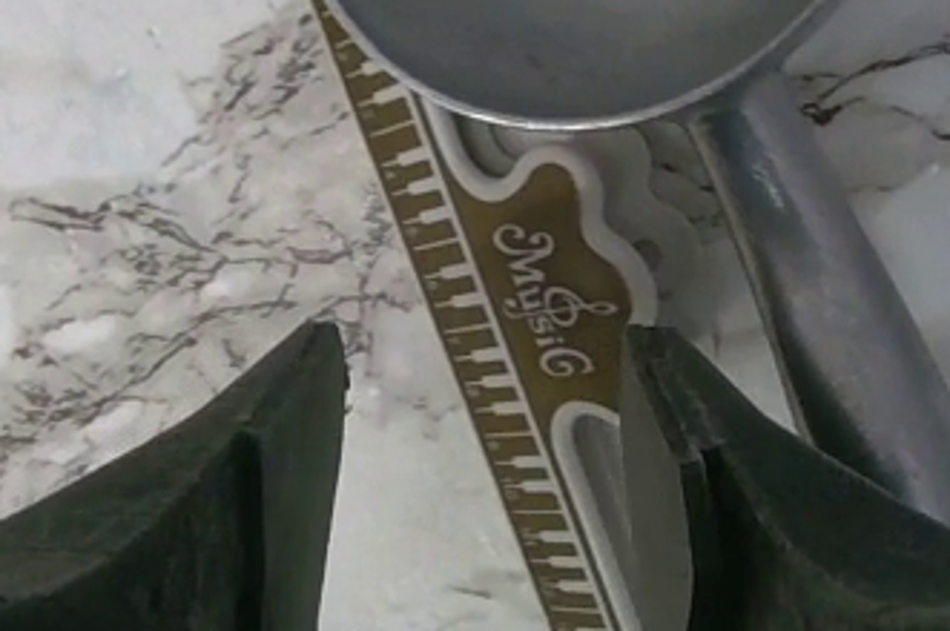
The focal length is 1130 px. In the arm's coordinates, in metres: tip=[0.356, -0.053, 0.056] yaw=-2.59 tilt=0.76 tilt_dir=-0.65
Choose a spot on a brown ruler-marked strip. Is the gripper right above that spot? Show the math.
Brown ruler-marked strip: pixel (532, 311)
Where the gripper would land: (545, 294)
Error right in the picture ≈ -0.003 m
Error up in the picture ≈ -0.003 m
Picture right, in the arm's axes = (cos(yaw), sin(yaw)) = (cos(-2.59), sin(-2.59)) = (-0.852, -0.524)
Picture up, in the arm's axes = (-sin(yaw), cos(yaw)) = (0.524, -0.852)
Move = error right × picture right + error up × picture up = -0.003 × (-0.852, -0.524) + (-0.003) × (0.524, -0.852) = (0.001, 0.004) m
Target = tip + move = (0.356, -0.053) + (0.001, 0.004) = (0.357, -0.049) m
Distance to move = √(0.001² + 0.004²) = 0.004 m
Lined up (within 0.02 m)? 0.004 < 0.02, so yes
